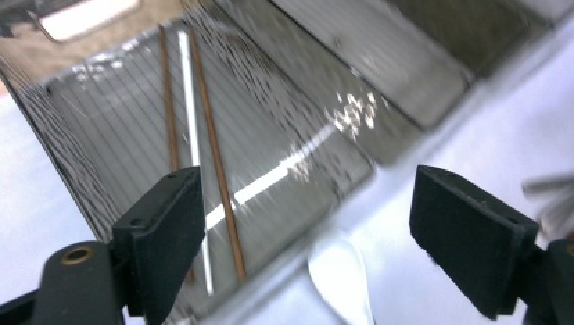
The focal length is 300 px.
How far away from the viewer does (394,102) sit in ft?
0.992

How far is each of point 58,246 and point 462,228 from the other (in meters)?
0.271

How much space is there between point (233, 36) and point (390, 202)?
22.8 cm

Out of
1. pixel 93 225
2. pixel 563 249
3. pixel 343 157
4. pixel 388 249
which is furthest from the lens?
pixel 343 157

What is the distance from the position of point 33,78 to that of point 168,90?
0.112m

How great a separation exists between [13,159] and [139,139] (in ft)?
0.339

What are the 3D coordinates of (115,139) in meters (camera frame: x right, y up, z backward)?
(-0.151, 0.020, -0.263)

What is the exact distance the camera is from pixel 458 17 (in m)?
0.294

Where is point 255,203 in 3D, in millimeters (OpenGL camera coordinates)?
(-26, -34, -251)

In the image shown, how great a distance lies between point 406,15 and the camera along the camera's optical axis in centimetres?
33.8

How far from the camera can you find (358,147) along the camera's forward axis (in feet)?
0.922

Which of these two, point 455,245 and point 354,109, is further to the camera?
point 354,109

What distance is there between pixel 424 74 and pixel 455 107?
0.047 meters

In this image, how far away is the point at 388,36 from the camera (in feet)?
1.099

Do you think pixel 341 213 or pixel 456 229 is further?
pixel 341 213

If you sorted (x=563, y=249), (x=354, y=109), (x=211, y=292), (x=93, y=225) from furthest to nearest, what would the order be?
(x=354, y=109), (x=211, y=292), (x=93, y=225), (x=563, y=249)

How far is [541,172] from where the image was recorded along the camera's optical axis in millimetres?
288

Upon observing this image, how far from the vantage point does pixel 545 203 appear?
0.276 metres

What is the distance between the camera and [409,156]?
0.283 meters

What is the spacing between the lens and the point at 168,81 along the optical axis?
0.289 m

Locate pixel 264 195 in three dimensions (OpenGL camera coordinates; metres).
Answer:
(-0.019, -0.028, -0.255)

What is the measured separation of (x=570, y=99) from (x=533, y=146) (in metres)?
0.084
